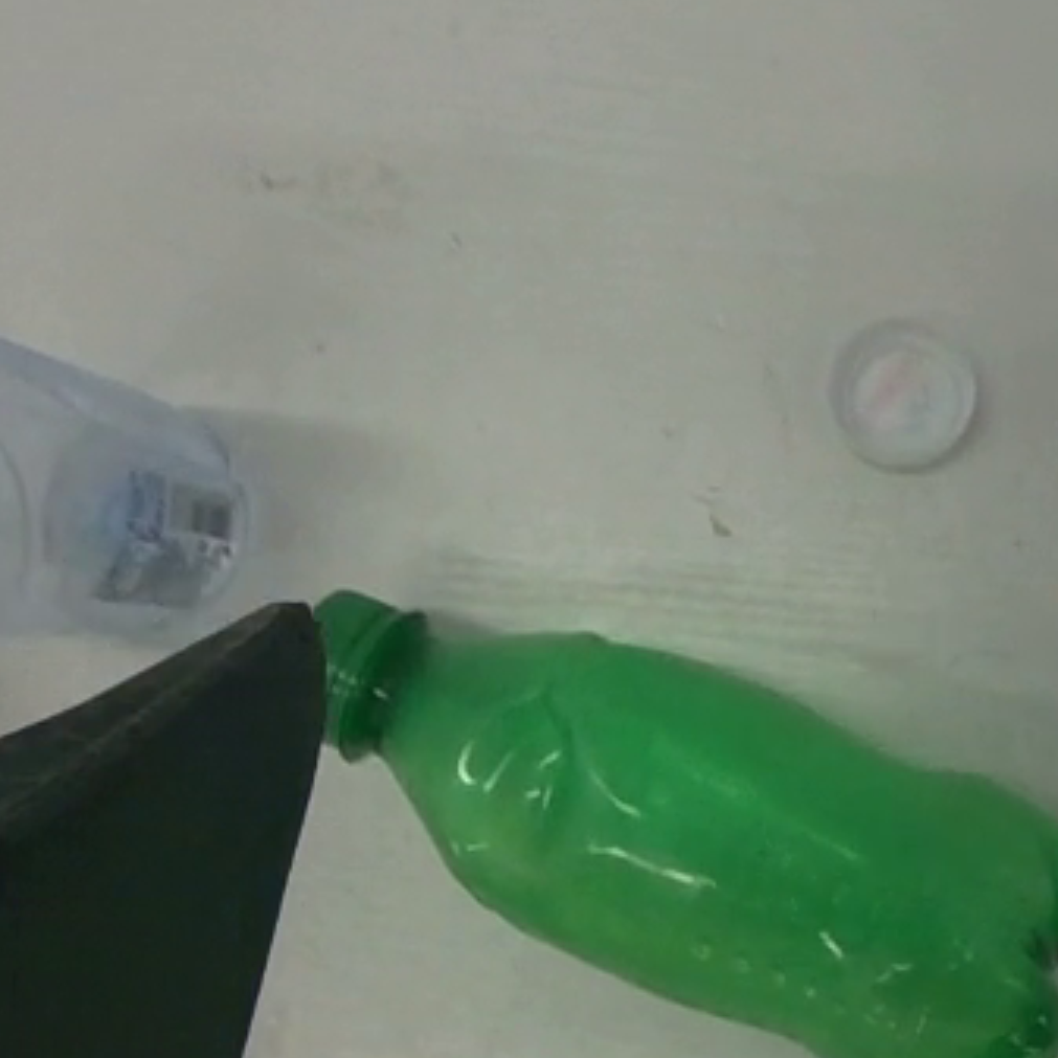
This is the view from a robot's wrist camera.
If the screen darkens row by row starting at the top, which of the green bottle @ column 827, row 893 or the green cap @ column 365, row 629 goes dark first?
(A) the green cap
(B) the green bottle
(A) the green cap
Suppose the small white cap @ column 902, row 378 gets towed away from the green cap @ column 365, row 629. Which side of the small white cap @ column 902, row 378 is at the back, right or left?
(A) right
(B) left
(B) left
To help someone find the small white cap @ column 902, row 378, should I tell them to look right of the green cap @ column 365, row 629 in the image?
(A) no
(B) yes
(B) yes
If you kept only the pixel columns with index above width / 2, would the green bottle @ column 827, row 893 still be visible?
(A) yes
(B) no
(A) yes
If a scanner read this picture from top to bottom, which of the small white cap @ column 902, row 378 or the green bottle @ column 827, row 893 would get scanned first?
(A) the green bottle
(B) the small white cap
(B) the small white cap
